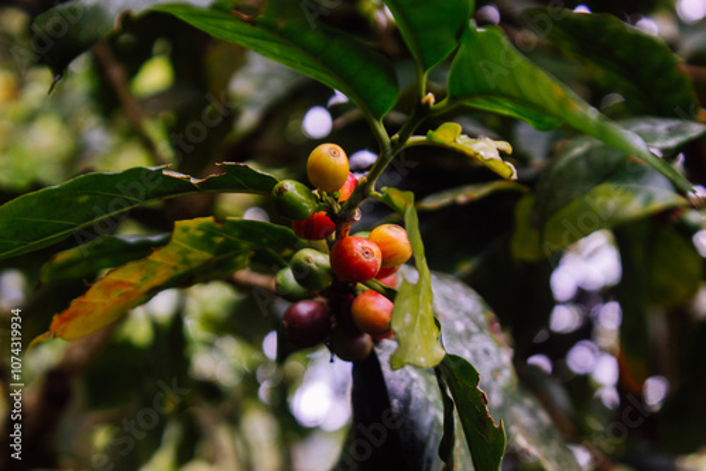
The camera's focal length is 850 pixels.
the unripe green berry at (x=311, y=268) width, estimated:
0.5 inches
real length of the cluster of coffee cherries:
2.4 inches
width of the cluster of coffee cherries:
1.5 inches
